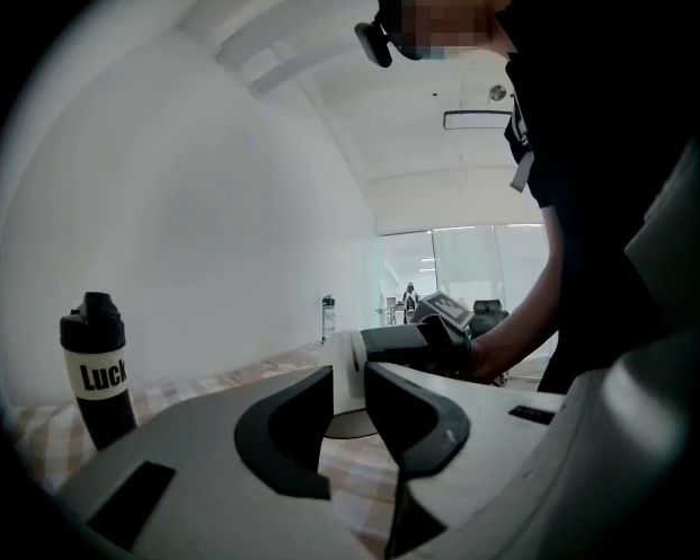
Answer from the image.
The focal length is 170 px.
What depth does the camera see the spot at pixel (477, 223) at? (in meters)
2.652 meters
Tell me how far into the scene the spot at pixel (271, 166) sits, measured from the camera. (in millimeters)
624 millimeters
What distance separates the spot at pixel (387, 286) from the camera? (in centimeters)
302.3 centimeters
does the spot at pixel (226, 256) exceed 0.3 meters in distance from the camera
yes
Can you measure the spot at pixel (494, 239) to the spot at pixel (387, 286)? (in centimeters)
236.1 centimeters
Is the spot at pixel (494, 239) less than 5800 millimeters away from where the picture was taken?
yes
